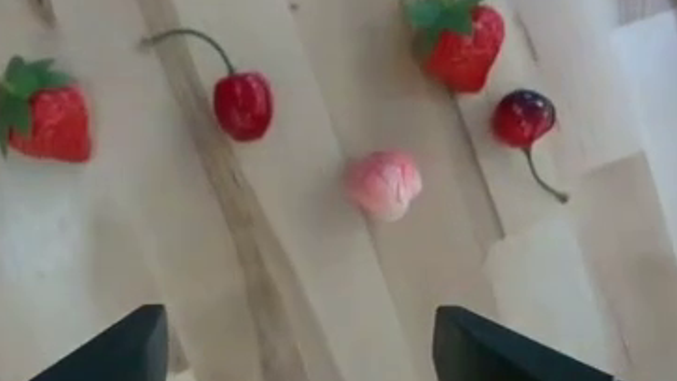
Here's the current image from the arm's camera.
The width across the pale pink berry at x=385, y=182 works out to 31 millimetres.
Between the red strawberry at x=49, y=116 and the dark cherry at x=523, y=118, the one that comes first in depth is the red strawberry.
The depth at the stem at x=209, y=40 is 236 millimetres.
